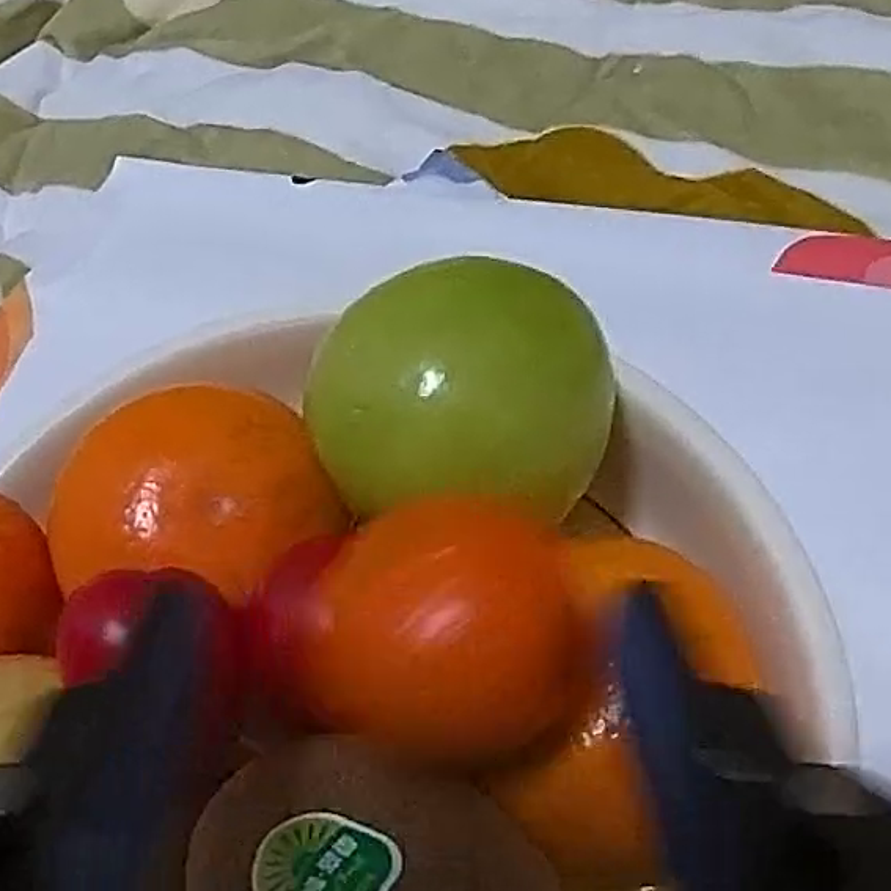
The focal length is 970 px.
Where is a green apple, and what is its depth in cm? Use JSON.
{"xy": [458, 387], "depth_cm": 15.1}
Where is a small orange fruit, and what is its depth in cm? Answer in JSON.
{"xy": [440, 624], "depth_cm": 12.1}
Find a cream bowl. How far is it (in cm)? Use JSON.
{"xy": [789, 607], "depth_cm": 15.1}
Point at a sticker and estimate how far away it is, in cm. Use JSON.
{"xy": [326, 880], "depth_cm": 11.1}
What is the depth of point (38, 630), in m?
0.175
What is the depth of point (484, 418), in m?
0.149
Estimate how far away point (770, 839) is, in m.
0.070
